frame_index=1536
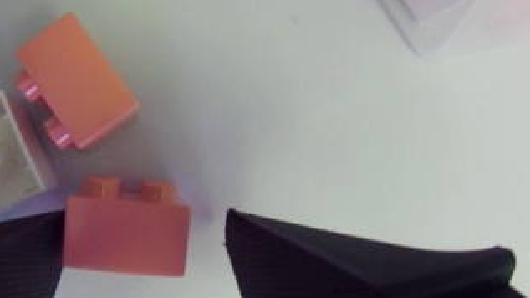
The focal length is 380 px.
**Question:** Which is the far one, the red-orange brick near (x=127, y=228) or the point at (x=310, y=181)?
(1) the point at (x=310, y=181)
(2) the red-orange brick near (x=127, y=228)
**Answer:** (1)

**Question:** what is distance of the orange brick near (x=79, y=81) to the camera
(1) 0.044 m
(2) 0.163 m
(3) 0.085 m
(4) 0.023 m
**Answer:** (3)

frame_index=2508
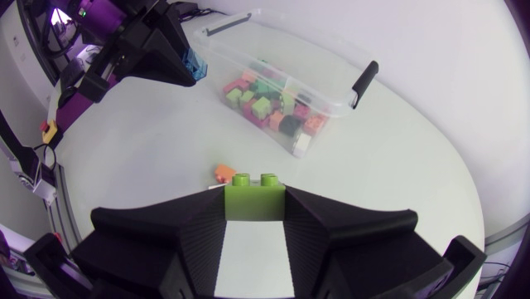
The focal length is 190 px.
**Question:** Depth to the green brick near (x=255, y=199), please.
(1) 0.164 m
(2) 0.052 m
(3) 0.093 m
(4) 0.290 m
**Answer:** (3)

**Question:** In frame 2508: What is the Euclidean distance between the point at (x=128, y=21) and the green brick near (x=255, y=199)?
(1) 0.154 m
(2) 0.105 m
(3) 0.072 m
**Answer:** (1)

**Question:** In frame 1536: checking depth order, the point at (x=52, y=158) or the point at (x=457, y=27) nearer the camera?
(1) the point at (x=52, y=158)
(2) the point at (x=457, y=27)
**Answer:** (1)

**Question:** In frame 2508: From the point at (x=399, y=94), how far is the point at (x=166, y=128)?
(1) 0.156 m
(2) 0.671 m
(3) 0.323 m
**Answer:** (2)

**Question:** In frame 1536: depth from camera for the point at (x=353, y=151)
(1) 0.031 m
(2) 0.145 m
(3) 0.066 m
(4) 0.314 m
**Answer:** (2)

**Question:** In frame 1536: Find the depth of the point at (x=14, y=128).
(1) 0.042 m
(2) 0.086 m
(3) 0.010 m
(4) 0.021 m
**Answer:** (2)

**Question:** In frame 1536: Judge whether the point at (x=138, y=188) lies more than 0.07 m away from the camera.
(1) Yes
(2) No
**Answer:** (1)

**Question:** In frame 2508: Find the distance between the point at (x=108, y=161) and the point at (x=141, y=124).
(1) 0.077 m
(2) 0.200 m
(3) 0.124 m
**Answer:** (3)

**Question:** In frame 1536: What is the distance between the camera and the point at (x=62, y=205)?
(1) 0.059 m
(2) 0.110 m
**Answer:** (2)

